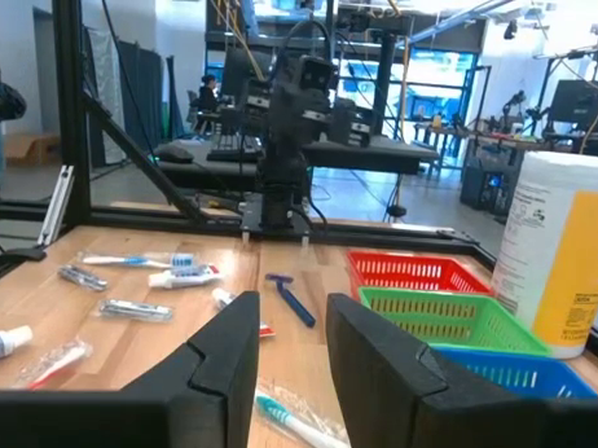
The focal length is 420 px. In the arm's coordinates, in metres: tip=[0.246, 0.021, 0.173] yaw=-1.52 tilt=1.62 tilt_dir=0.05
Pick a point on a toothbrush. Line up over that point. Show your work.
Toothbrush: pixel (324, 442)
Going straight down, the gripper lands: below the image
Error right in the image ≈ 0.050 m
Error up in the image ≈ 0.151 m
Image right, in the arm's axes = (cos(yaw), sin(yaw)) = (cos(-1.52), sin(-1.52)) = (0.051, -0.999)
Image up, in the arm's axes = (-sin(yaw), cos(yaw)) = (0.999, 0.051)
Move = error right × image right + error up × image up = 0.050 × (0.051, -0.999) + 0.151 × (0.999, 0.051) = (0.153, -0.042) m
Goal = tip + move = (0.246, 0.021) + (0.153, -0.042) = (0.399, -0.021) m
Distance to move = √(0.153² + (-0.042)²) = 0.159 m
Lined up before the move (within 0.02 m)? 0.159 ≥ 0.02, so no
